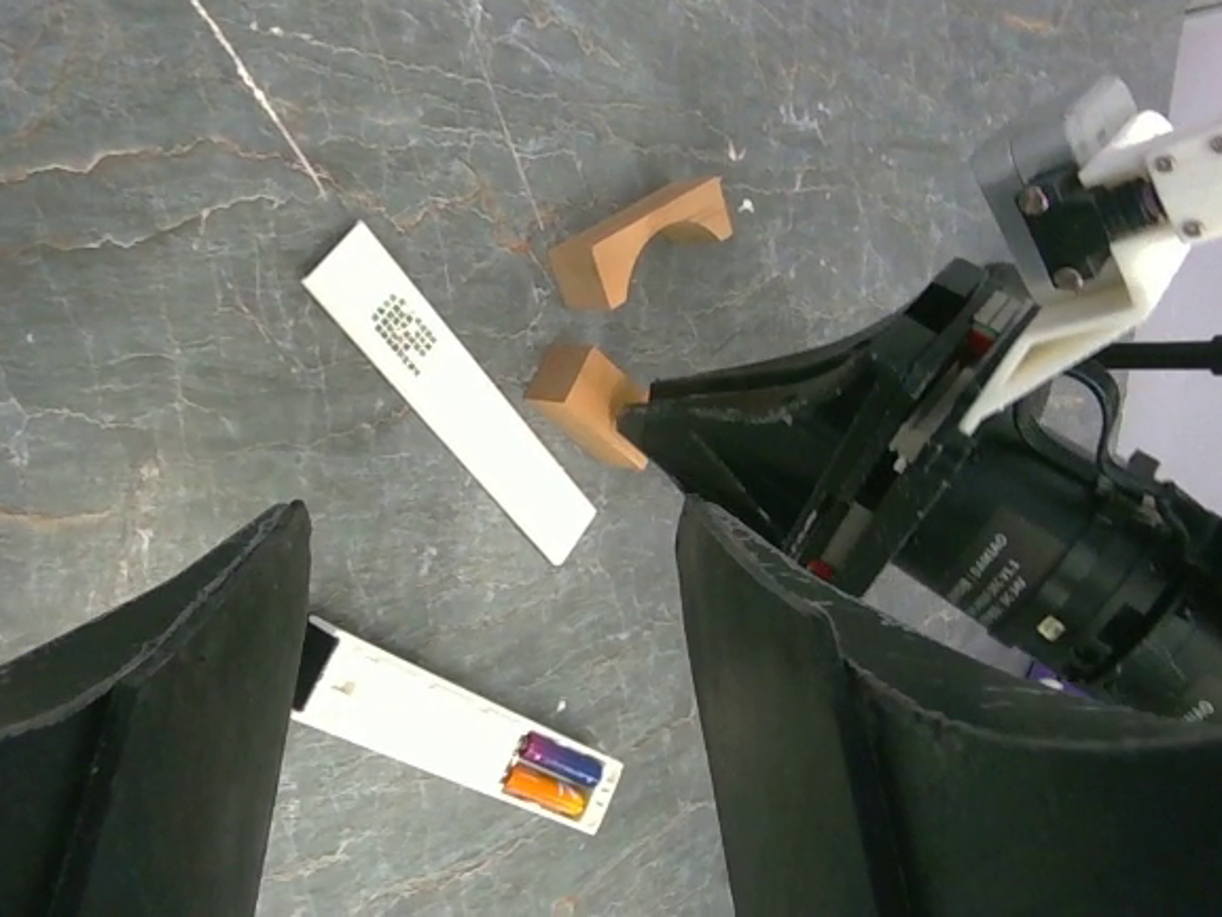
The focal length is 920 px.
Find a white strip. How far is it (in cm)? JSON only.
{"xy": [358, 282], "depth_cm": 29.4}
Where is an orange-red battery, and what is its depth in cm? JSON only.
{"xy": [534, 788], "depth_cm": 33.3}
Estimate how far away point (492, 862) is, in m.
0.353
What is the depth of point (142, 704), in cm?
7.7
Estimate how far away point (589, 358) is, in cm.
33.0
